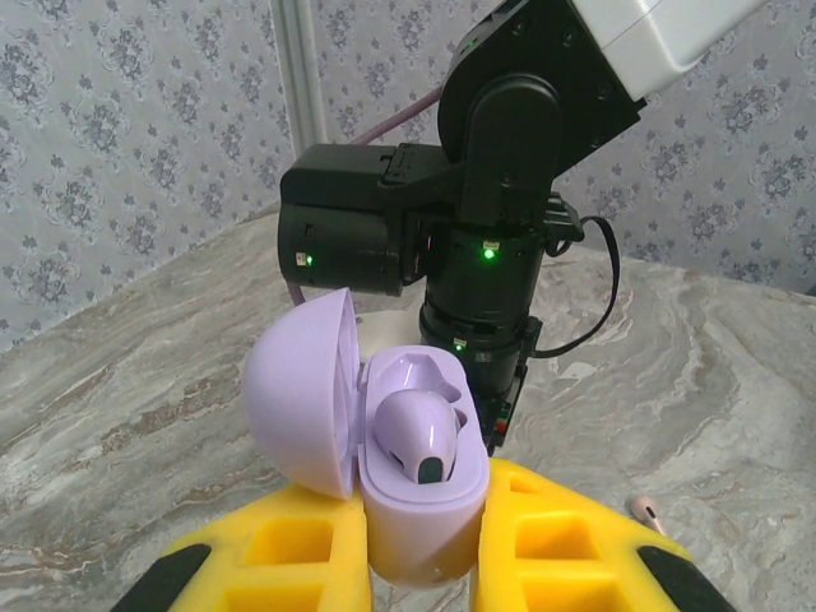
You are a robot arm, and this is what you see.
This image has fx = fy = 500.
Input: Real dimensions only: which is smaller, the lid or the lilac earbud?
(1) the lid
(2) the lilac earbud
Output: 2
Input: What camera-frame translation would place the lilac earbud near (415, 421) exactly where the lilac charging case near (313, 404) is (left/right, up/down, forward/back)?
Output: Left 0.014 meters; up 0.003 meters; back 0.005 meters
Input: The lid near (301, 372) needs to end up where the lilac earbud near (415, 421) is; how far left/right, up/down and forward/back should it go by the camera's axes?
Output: Right 0.016 meters; down 0.007 meters; forward 0.002 meters
